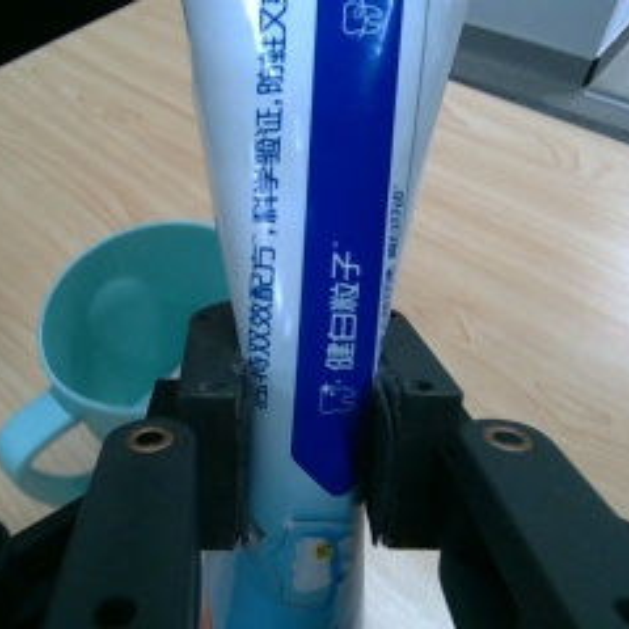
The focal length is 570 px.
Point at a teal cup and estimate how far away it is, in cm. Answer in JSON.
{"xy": [127, 294], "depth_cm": 24.3}
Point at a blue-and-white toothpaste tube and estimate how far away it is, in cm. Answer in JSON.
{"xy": [318, 72], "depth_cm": 6.9}
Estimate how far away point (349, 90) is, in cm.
6.9
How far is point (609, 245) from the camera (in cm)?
33.5
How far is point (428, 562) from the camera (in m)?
0.236
